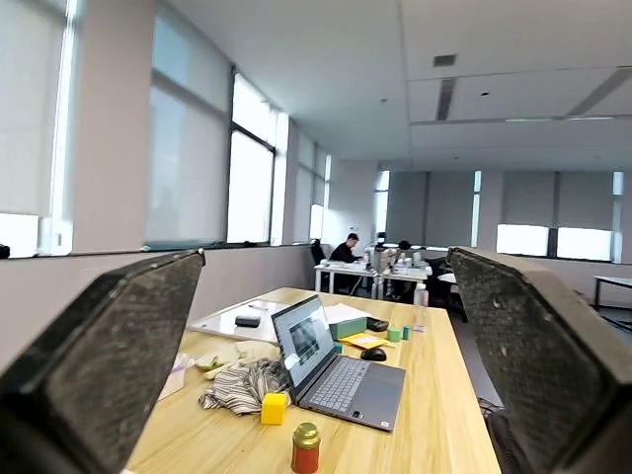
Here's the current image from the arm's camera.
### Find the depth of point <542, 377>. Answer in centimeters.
about 6.3 cm

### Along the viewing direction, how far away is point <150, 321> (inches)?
about 2.6 in

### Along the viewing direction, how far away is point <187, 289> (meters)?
about 0.086 m

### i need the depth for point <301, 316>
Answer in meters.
about 0.830 m

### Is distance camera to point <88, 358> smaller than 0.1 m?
yes

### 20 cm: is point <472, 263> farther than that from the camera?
no

